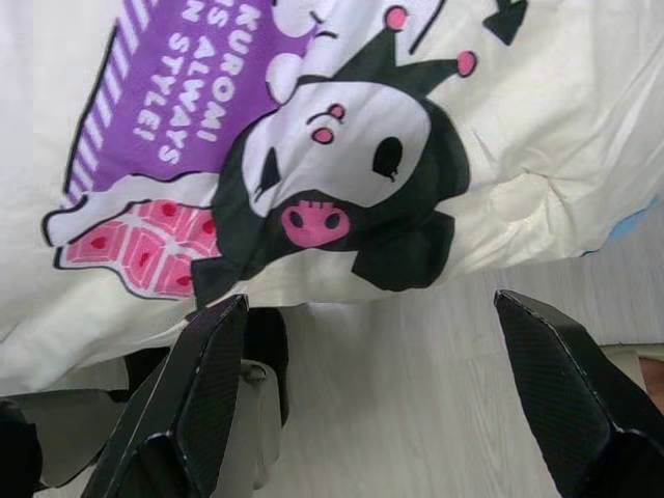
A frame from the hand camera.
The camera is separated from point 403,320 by 63.6 cm.
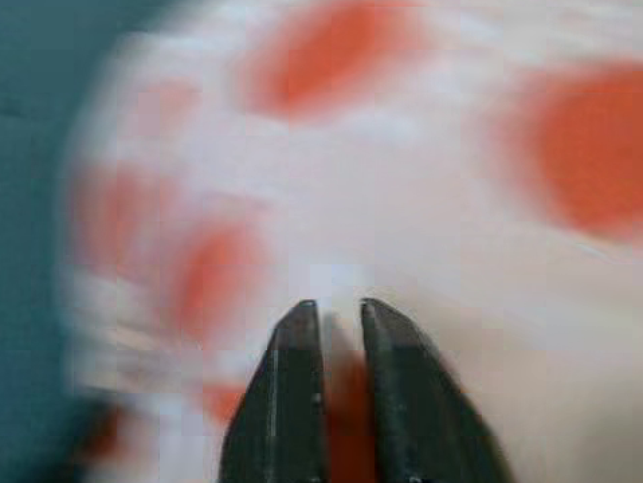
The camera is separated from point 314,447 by 7.2 cm.
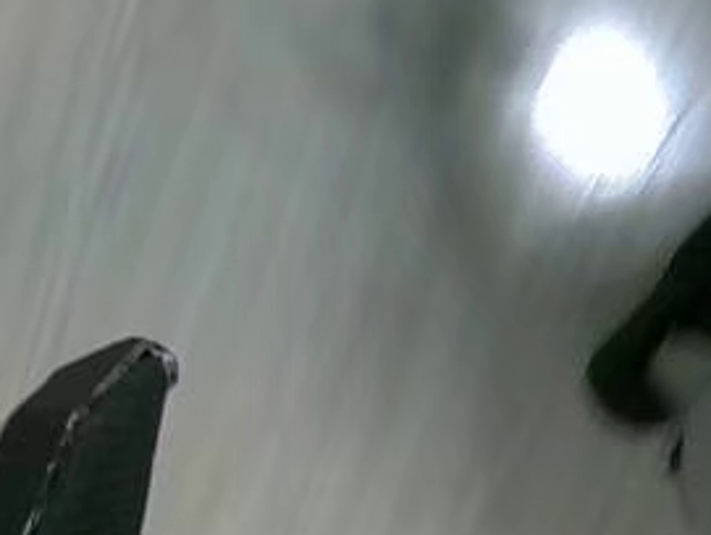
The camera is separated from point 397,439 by 69.9 cm.
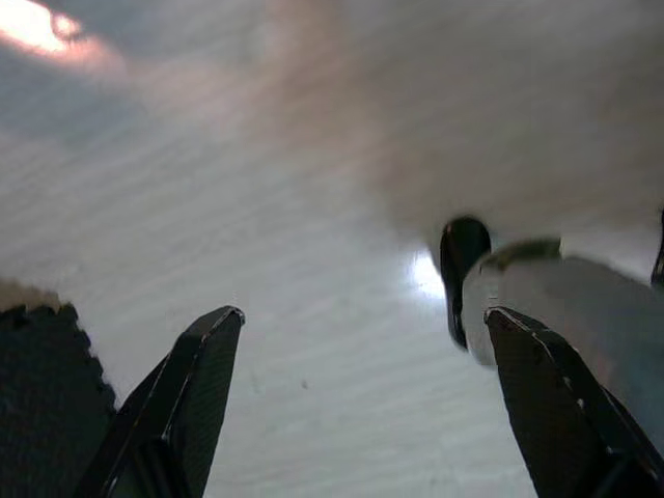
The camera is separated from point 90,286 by 76.0 cm.
